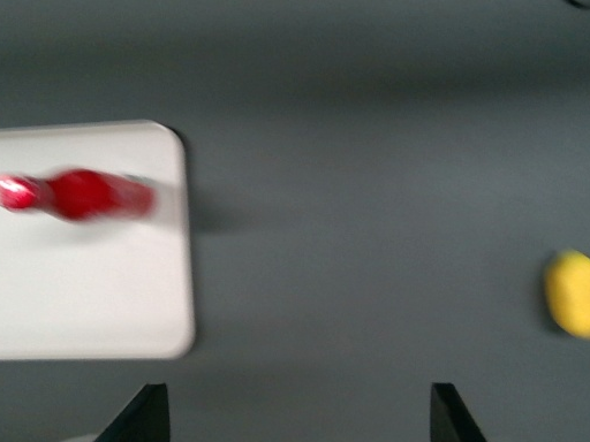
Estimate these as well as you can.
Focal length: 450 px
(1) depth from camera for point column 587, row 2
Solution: approximately 45.6 cm
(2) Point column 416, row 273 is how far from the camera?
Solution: approximately 48.1 cm
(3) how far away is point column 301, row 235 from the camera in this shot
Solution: approximately 49.5 cm
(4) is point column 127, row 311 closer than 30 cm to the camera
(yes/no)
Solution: no
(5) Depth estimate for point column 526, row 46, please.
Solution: approximately 46.4 cm
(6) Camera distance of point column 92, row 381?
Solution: approximately 52.6 cm
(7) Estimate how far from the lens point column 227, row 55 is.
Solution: approximately 50.1 cm
